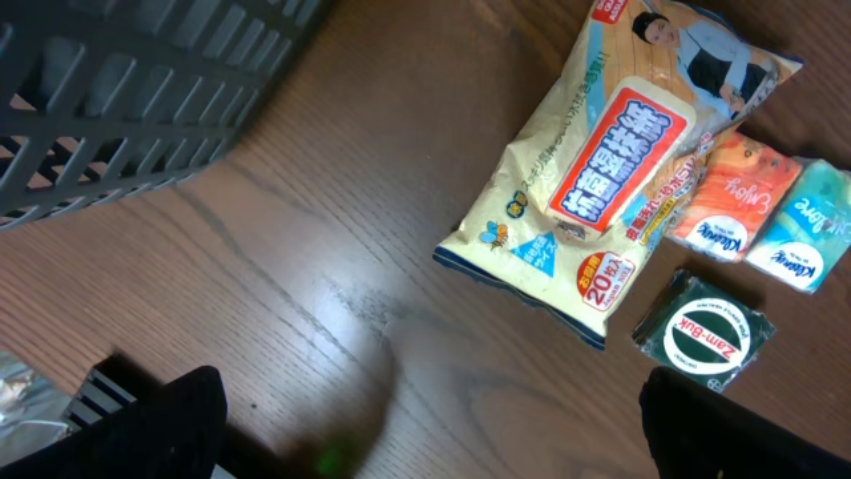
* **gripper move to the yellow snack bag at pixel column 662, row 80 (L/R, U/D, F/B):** right: 5.2 in, up: 1.9 in, forward: 7.2 in
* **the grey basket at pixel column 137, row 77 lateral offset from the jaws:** left: 4.4 in
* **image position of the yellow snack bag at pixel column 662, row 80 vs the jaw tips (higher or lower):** higher
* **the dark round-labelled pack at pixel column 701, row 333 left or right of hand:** right
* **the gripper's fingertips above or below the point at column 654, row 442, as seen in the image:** above
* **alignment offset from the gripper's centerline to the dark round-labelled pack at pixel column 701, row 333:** right: 7.2 in, down: 4.3 in
